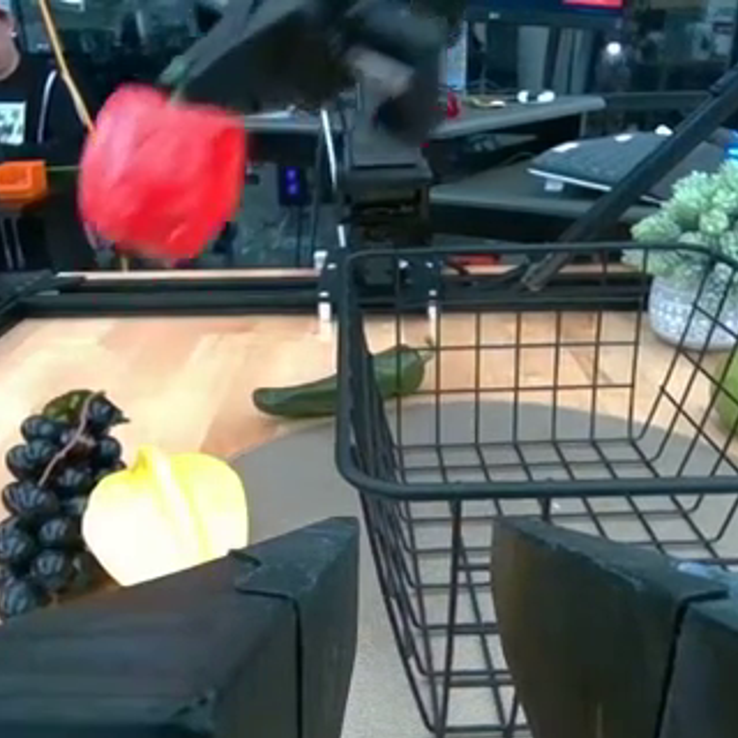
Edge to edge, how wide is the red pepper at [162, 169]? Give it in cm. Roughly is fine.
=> 8 cm.
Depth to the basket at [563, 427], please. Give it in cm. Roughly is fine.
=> 53 cm.
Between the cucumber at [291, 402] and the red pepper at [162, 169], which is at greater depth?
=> The cucumber.
